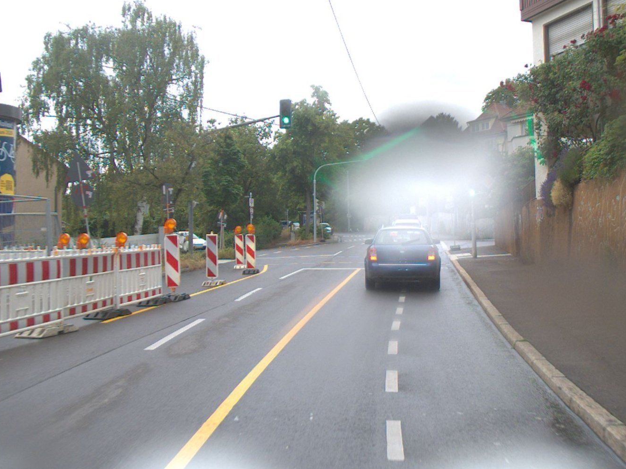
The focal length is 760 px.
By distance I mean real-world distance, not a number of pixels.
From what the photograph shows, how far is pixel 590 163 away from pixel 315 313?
23.0 ft

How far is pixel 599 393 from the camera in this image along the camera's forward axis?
6419 mm

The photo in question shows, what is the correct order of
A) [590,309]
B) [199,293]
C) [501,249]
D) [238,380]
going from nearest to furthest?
[238,380] → [590,309] → [199,293] → [501,249]

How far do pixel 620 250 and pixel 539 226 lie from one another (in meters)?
8.23

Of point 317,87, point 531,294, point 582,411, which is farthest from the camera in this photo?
point 317,87

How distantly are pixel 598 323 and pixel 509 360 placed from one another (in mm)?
2620

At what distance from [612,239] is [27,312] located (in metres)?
10.3

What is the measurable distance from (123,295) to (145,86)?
21.8 metres

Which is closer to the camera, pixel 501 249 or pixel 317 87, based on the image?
pixel 501 249

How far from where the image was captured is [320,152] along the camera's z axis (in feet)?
197

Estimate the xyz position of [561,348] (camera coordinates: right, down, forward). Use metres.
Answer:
(2.87, 1.25, 8.64)

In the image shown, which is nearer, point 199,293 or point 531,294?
point 531,294

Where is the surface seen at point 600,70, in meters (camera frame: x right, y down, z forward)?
(7.41, -4.02, 19.18)

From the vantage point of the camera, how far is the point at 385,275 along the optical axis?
16.2m

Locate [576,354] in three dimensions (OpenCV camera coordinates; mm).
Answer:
(2905, 1260, 8276)

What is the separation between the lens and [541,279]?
17.9m

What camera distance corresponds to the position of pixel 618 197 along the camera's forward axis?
13.9 metres

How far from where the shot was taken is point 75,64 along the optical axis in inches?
1383

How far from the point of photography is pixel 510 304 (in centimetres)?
1317

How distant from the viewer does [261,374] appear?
7793 mm

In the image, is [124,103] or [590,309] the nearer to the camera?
[590,309]

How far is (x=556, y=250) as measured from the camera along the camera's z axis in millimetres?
19872

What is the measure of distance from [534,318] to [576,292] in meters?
3.59
